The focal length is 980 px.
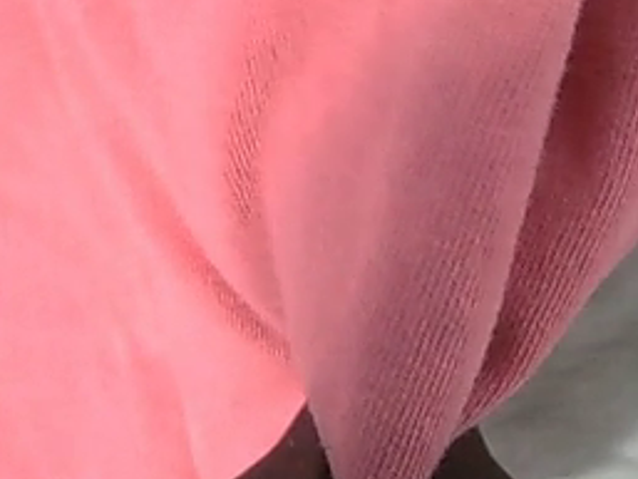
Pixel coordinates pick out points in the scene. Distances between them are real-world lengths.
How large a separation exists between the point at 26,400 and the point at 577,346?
13.2cm

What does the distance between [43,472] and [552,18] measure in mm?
184

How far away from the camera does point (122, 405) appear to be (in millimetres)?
234

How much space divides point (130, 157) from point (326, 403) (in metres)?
0.120

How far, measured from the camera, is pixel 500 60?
105mm

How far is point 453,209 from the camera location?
0.103 meters

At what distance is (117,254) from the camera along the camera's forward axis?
22.8 cm

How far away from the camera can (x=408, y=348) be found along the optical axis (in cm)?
10.2

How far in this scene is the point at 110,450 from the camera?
0.236m

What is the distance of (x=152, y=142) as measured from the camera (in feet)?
0.697

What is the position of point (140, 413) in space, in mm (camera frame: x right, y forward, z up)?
(-41, 233, -41)

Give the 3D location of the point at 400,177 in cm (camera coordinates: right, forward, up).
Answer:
(0.9, 11.0, 0.7)

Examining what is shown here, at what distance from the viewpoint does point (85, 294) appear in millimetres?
234
